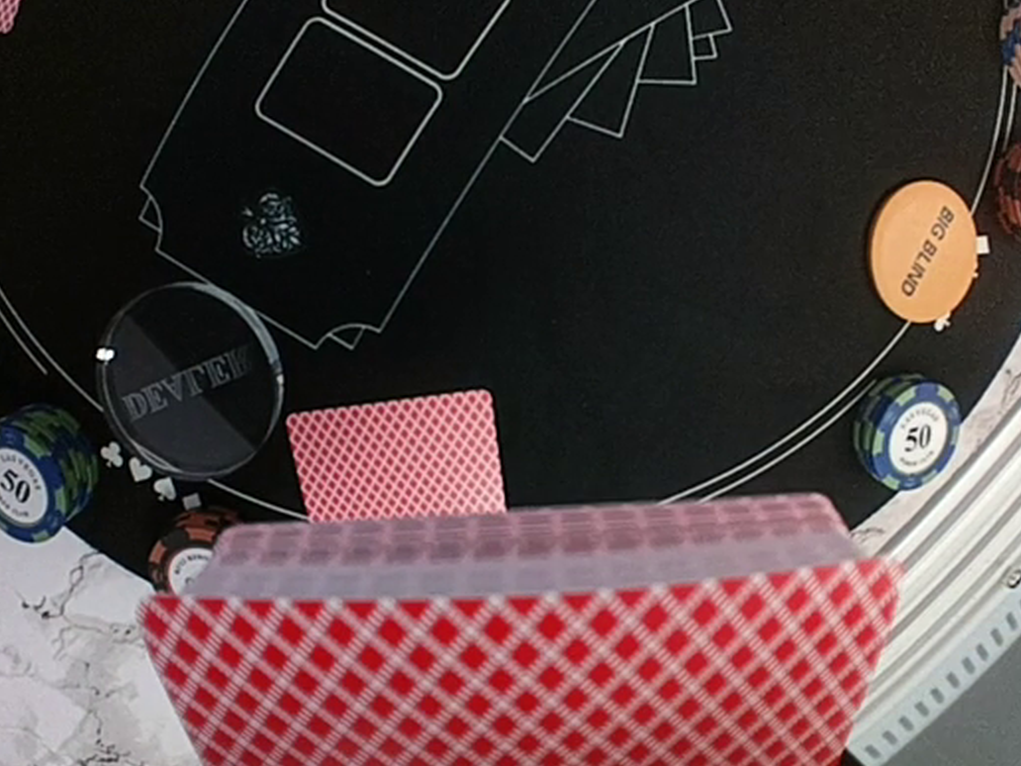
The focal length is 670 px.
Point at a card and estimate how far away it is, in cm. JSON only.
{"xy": [408, 456], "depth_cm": 20.0}
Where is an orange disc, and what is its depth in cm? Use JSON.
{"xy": [923, 254], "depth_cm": 19.8}
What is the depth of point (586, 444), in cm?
20.6
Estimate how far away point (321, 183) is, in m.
0.177
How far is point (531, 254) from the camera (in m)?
0.189
